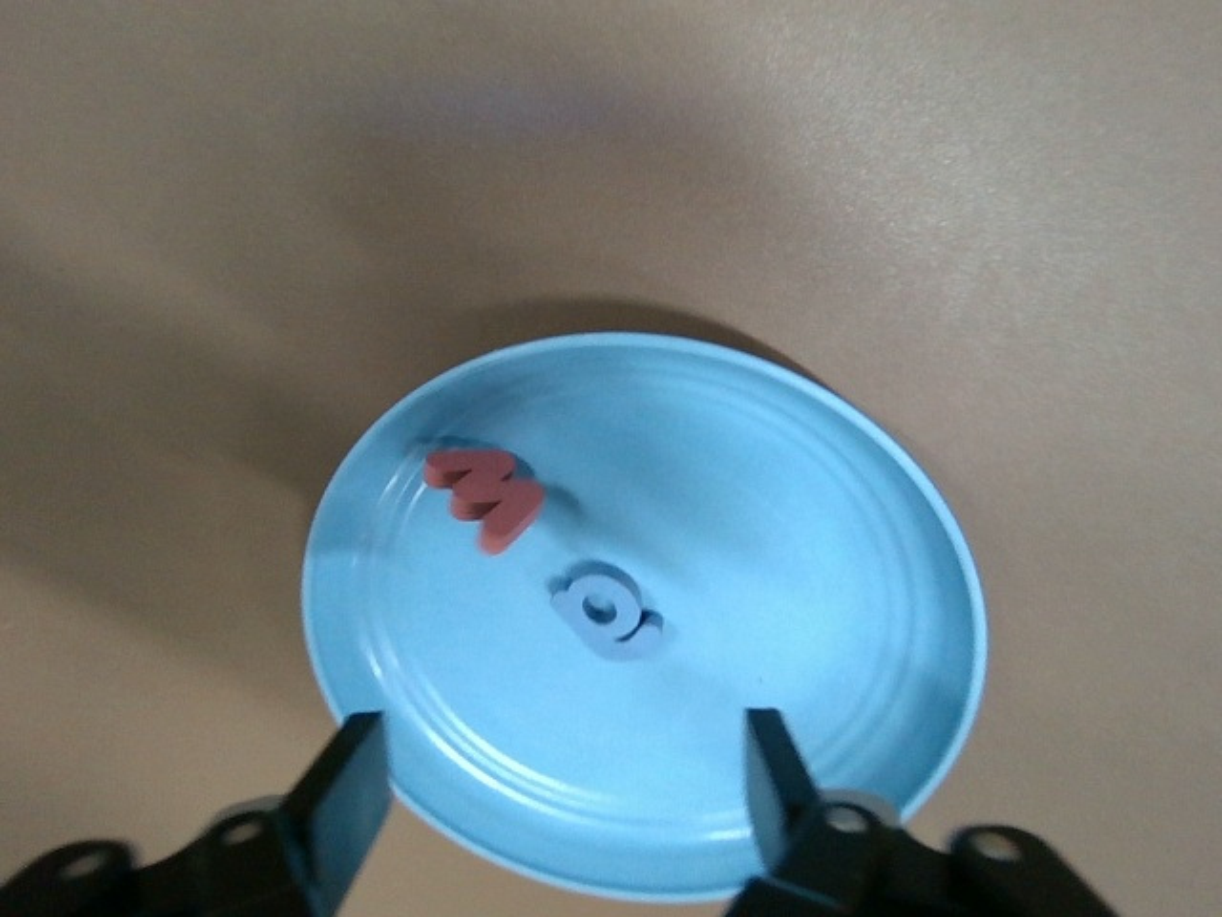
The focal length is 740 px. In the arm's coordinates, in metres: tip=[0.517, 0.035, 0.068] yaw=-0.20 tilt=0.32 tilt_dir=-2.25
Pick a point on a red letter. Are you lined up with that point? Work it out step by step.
Red letter: pixel (484, 495)
Spot straight below the gripper: (606, 584)
Offset right in the picture: about -0.033 m
Offset up in the picture: about 0.031 m
Picture right, in the arm's axes = (cos(yaw), sin(yaw)) = (cos(-0.20), sin(-0.20)) = (0.980, -0.199)
Picture up, in the arm's axes = (-sin(yaw), cos(yaw)) = (0.199, 0.980)
Move = offset right * picture right + offset up * picture up = -0.033 * (0.980, -0.199) + 0.031 * (0.199, 0.980) = (-0.026, 0.037) m
Goal = tip + move = (0.517, 0.035) + (-0.026, 0.037) = (0.491, 0.072) m
Length of the move = sqrt((-0.026)^2 + 0.037^2) = 0.045 m
Lined up (within 0.02 m)? 0.045 >= 0.02, so no
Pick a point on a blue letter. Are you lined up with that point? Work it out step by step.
Blue letter: pixel (606, 616)
Spot straight below the gripper: (606, 584)
Offset right in the picture: about -0.001 m
Offset up in the picture: about -0.011 m
Picture right, in the arm's axes = (cos(yaw), sin(yaw)) = (cos(-0.20), sin(-0.20)) = (0.980, -0.199)
Picture up, in the arm's axes = (-sin(yaw), cos(yaw)) = (0.199, 0.980)
Move = offset right * picture right + offset up * picture up = -0.001 * (0.980, -0.199) + (-0.011) * (0.199, 0.980) = (-0.003, -0.011) m
Goal = tip + move = (0.517, 0.035) + (-0.003, -0.011) = (0.514, 0.024) m
Length of the move = sqrt((-0.003)^2 + (-0.011)^2) = 0.011 m
Lined up (within 0.02 m)? 0.011 < 0.02, so yes
